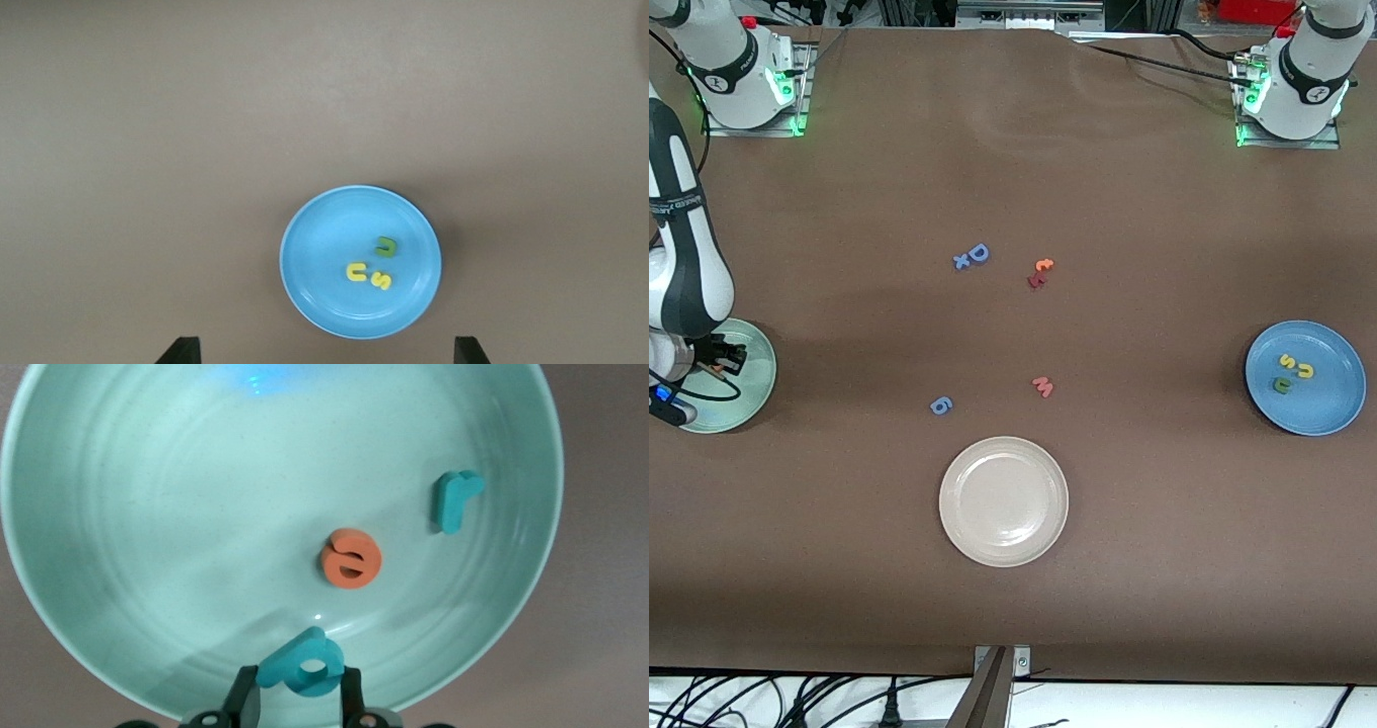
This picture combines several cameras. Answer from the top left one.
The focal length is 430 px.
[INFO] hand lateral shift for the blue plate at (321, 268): left by 0.04m
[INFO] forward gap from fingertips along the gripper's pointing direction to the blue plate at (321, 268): 0.38m
